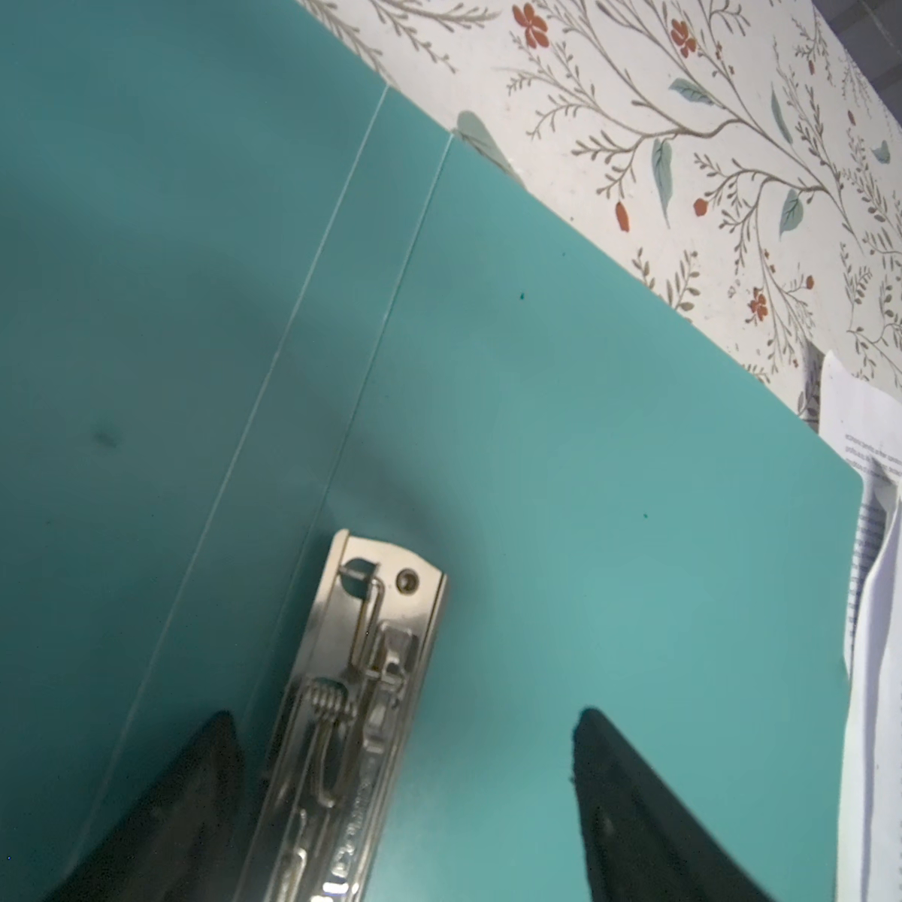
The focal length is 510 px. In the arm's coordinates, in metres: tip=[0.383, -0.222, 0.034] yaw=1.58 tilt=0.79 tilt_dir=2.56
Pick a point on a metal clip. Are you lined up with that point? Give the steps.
Metal clip: at (367, 664)
Where the gripper would land, going straight down: (376, 727)
Gap right in the picture ≈ -0.001 m
Gap up in the picture ≈ 0.012 m
Picture right, in the arm's axes = (cos(yaw), sin(yaw)) = (cos(1.58), sin(1.58)) = (-0.009, 1.000)
Picture up, in the arm's axes = (-sin(yaw), cos(yaw)) = (-1.000, -0.009)
Move = gap right × picture right + gap up × picture up = -0.001 × (-0.009, 1.000) + 0.012 × (-1.000, -0.009) = (-0.012, -0.001) m
New position = tip + move = (0.383, -0.222) + (-0.012, -0.001) = (0.371, -0.223) m
Distance to move = √((-0.012)² + (-0.001)²) = 0.012 m
Lined up (within 0.02 m)? 0.012 < 0.02, so yes
